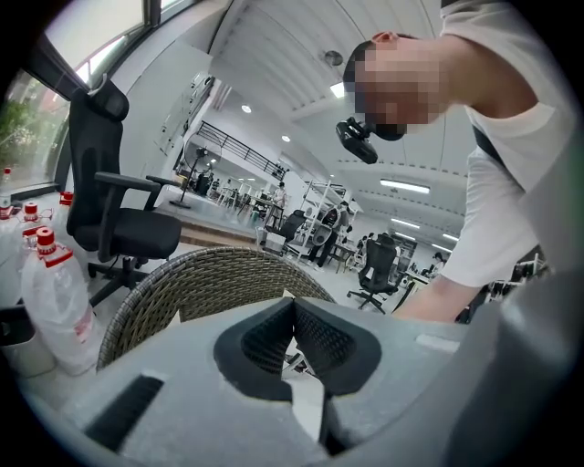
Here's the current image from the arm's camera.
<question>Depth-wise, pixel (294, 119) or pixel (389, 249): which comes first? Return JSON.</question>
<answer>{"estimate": "pixel (389, 249)"}</answer>
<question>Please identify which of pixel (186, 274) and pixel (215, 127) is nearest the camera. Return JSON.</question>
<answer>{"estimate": "pixel (186, 274)"}</answer>
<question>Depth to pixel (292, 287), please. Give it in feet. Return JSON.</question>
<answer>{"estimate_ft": 1.3}</answer>
